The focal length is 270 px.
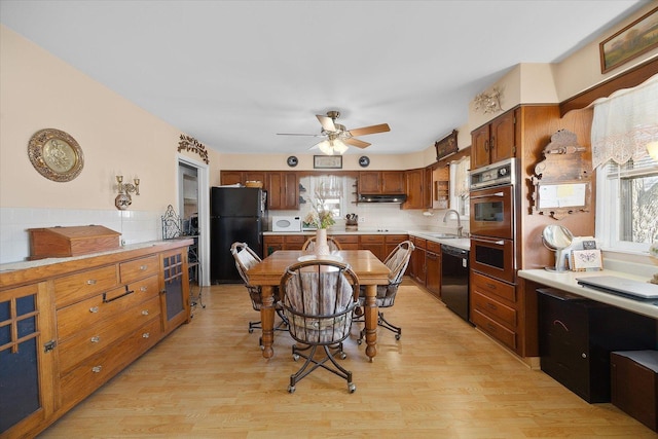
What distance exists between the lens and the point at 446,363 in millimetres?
2201

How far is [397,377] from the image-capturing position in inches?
79.4

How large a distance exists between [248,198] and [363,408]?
150 inches

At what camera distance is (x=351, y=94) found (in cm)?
269

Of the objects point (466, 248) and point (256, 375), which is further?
point (466, 248)

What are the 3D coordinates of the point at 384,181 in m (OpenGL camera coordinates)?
(1.10, 0.76, -5.39)

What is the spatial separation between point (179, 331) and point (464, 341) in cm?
289

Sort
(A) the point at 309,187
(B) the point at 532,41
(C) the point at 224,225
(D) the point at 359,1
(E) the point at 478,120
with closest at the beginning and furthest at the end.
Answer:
(D) the point at 359,1, (B) the point at 532,41, (E) the point at 478,120, (C) the point at 224,225, (A) the point at 309,187

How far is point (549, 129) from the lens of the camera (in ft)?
7.08

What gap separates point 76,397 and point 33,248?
3.26ft

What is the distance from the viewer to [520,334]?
85.7 inches

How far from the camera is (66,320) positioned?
160 centimetres

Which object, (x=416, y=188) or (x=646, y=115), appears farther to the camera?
(x=416, y=188)

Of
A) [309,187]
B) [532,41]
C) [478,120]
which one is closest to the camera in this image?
[532,41]

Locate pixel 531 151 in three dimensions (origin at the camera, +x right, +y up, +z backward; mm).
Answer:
(1619, 544, -2162)

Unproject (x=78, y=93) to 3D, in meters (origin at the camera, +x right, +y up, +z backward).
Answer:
(-2.07, 1.04, -2.23)

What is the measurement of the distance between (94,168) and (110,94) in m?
0.77

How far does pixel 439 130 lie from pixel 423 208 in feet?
5.44

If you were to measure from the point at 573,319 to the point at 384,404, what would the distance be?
1377 millimetres

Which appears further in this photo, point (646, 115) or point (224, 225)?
point (224, 225)

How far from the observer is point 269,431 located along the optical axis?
153 centimetres

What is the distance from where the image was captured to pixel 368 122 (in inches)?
139

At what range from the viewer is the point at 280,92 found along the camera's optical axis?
2631mm
